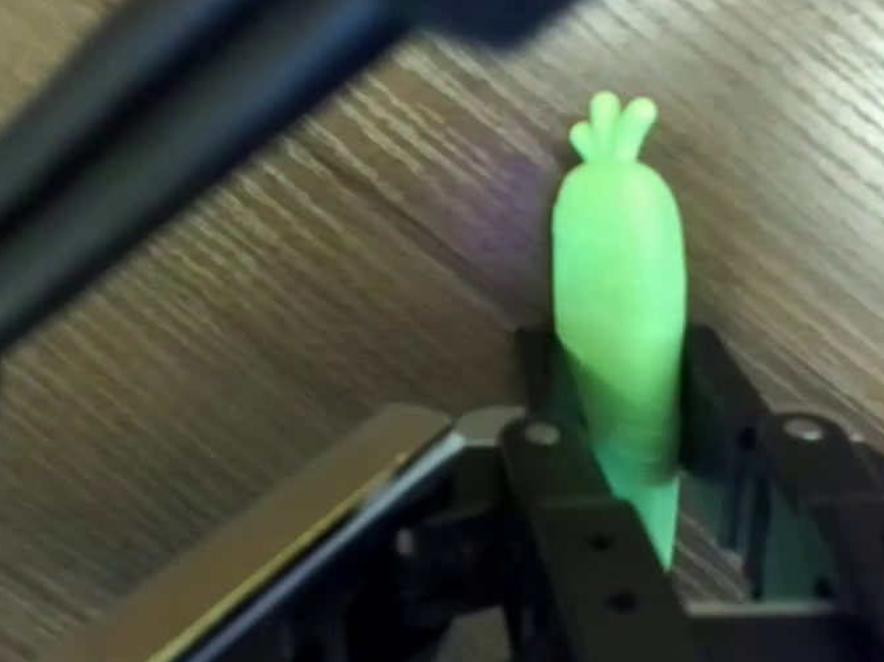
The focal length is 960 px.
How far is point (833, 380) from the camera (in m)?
0.175
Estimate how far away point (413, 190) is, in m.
0.171
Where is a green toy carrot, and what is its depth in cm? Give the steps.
Pixel: (620, 261)
Endpoints: (553, 331), (686, 331)
Apparent size = 686 - 553 = 133 px
Actual size ≈ 2.2 cm
Distance from the camera = focal length · actual size / apparent size = 960 · 2.2 / 133 = 15.9 cm
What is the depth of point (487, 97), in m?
0.168
